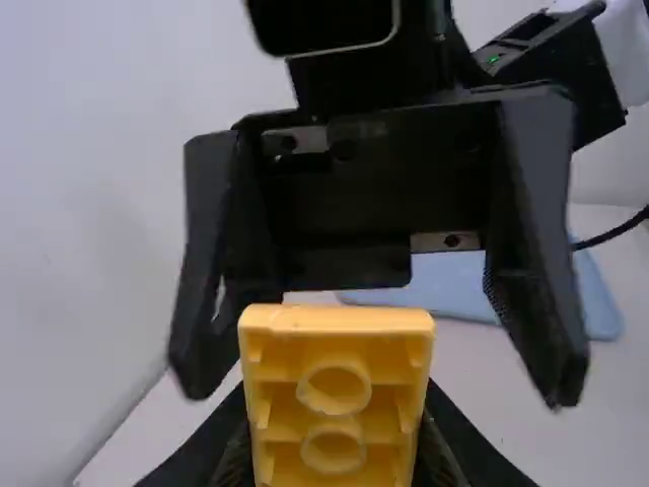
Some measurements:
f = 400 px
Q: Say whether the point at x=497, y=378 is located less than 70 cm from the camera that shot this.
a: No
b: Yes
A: b
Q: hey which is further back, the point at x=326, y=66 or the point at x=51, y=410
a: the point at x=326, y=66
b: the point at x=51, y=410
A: b
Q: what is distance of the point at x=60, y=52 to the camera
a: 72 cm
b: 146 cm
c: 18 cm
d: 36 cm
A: d
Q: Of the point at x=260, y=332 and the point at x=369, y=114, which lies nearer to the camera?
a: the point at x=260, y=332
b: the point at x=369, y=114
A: a
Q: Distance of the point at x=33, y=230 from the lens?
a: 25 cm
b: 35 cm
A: b
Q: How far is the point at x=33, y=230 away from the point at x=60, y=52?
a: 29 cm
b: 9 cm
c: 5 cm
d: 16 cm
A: d
